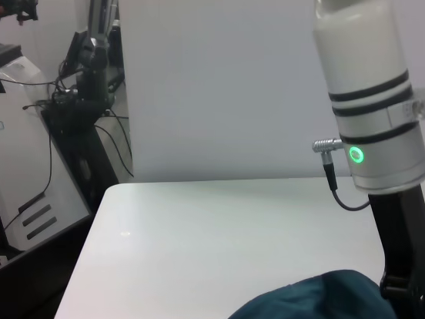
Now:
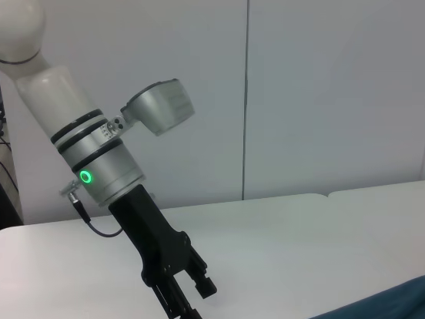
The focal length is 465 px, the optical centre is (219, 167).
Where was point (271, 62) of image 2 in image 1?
[400, 29]
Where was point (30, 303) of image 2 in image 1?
[141, 253]
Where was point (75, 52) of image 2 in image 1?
[197, 14]
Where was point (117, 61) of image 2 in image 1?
[237, 24]
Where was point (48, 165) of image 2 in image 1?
[162, 127]
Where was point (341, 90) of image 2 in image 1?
out of view
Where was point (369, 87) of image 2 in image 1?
out of view
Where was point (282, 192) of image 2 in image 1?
hidden
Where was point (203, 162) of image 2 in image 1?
[314, 135]
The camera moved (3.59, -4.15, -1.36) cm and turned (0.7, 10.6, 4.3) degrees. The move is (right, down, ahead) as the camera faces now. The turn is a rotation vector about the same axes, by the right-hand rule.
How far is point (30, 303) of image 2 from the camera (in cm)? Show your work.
Match in image 1: (141, 253)
Lens distortion: small
With the camera's turn undone = (141, 253) rotated by (-0.7, -10.6, -4.3) degrees = (56, 273)
Shift in y = 273 - 303 = -30 px
Pixels from centre = 273 - 167 = 106 px
Depth = (focal length * move down - pixels from centre * move ahead) / shift = (465 * (-4.15) - 106 * (-1.36)) / (-30) = (-1929.75 - (-144.16)) / (-30) = -1785.59 / (-30) = 59.5 cm
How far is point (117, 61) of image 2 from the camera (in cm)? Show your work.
Match in image 1: (237, 24)
Lens distortion: small
With the camera's turn undone = (237, 24) rotated by (-0.7, -10.6, -4.3) degrees = (140, 31)
Shift in y = 31 - 61 = -30 px
Pixels from centre = 31 - 167 = -136 px
Depth = (focal length * move down - pixels from centre * move ahead) / shift = (465 * (-4.15) - (-136) * (-1.36)) / (-30) = (-1929.75 - 184.96) / (-30) = -2114.71 / (-30) = 70.5 cm
